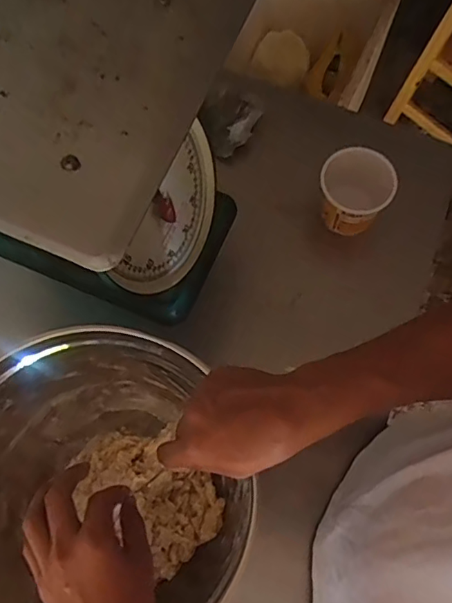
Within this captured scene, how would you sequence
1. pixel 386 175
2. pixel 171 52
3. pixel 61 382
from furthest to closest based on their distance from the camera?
pixel 386 175 > pixel 61 382 > pixel 171 52

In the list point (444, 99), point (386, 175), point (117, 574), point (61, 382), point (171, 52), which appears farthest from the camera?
point (444, 99)

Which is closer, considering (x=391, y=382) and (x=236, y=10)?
(x=391, y=382)

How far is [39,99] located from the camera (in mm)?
429

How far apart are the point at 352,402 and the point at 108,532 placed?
212 millimetres

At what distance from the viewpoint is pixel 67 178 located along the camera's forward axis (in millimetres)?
403

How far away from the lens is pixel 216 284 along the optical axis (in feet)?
2.432

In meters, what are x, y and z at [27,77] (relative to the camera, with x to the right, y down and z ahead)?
(-0.162, -0.182, 0.435)

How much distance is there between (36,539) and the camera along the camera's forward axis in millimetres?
383

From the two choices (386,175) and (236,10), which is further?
(386,175)

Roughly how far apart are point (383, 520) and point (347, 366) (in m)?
0.129

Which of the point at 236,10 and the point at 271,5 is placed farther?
the point at 271,5

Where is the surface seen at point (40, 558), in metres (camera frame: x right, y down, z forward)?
(-0.140, 0.194, 0.378)

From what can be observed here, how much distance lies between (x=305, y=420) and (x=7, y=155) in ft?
1.008

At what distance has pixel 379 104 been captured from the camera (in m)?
1.761

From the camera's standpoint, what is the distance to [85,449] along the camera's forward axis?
609mm

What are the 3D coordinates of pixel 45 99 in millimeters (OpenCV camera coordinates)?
(-146, -163, 429)

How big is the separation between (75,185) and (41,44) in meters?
0.140

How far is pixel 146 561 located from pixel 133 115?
357 mm

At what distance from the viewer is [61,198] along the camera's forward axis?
0.398 m

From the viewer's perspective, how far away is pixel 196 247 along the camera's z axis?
69.5cm

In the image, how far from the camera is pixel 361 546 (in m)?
0.408

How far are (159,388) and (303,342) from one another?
254 mm
